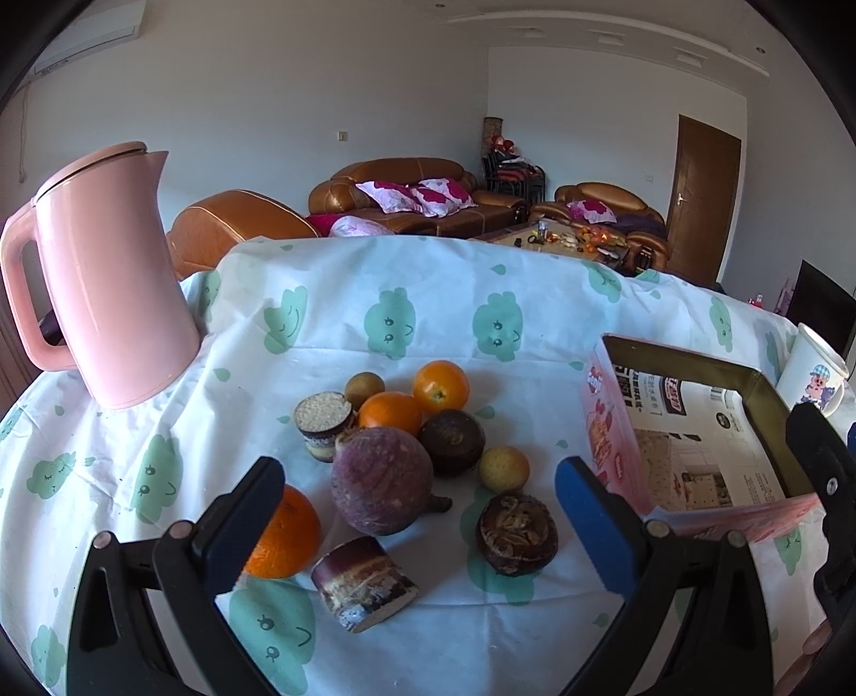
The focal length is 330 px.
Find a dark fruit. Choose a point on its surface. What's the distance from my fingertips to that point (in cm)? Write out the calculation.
Where the fingertips would meet: at (417, 451), depth ~ 13.1 cm
Dark fruit: at (452, 440), depth ~ 16.9 cm
Ahead = object depth - fingertip depth = 16.9 - 13.1 = 3.8 cm
Right of the fingertips ~ 1.8 cm
Down from the fingertips ~ 0.4 cm
Distance = sqrt(ahead**2 + right**2 + down**2) = sqrt(3.8**2 + 1.8**2 + 0.4**2) = 4.2 cm
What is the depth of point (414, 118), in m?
2.680
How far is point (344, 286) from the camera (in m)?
0.282
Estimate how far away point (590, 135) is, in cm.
291.3
